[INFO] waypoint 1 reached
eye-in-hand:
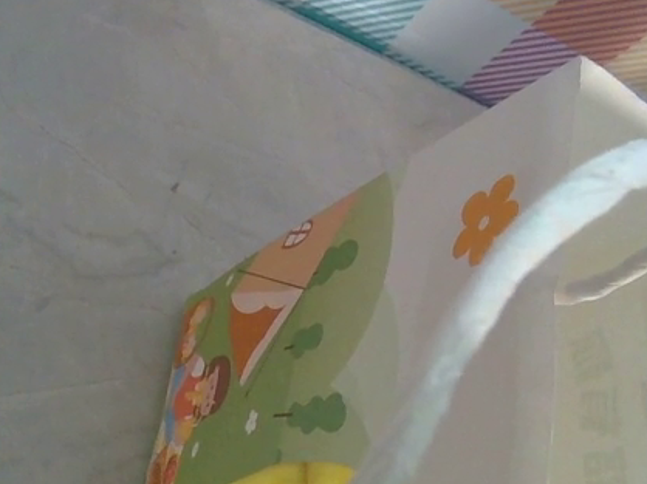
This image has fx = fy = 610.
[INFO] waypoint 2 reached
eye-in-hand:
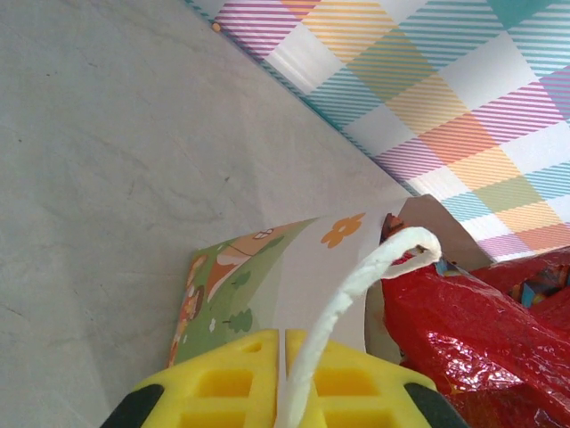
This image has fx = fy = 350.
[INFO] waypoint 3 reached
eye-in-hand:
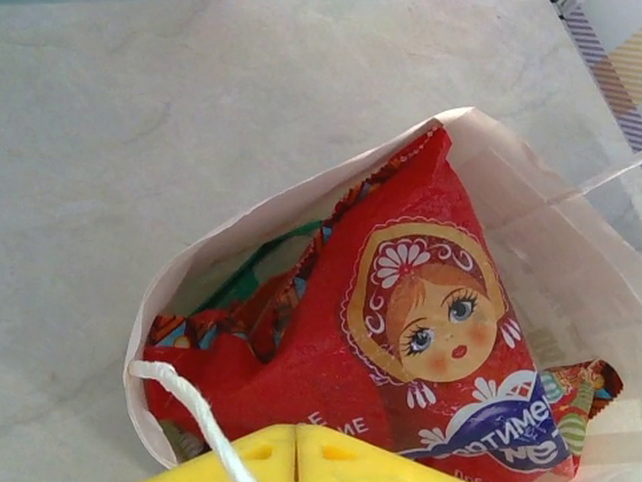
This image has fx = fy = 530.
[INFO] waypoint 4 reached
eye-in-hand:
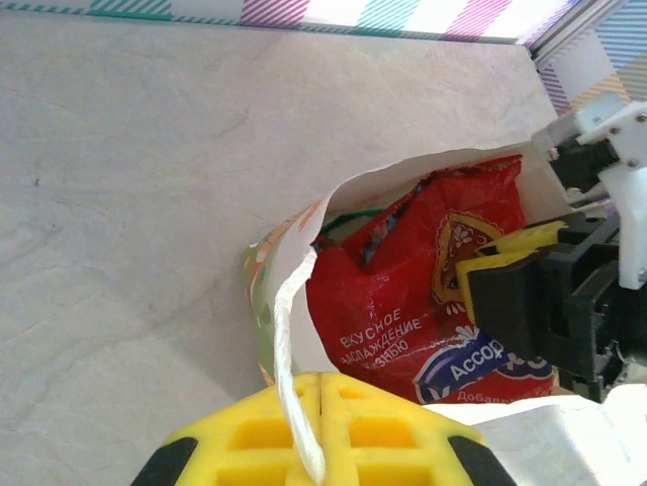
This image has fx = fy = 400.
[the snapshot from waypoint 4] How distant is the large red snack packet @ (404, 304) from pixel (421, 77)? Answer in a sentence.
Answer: My estimate is 489 mm.
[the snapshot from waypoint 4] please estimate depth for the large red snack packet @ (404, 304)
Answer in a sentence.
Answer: It's about 232 mm away.
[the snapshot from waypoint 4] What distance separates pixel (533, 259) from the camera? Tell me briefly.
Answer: About 195 mm from the camera.
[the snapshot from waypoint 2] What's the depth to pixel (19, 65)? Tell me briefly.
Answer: Roughly 316 mm.
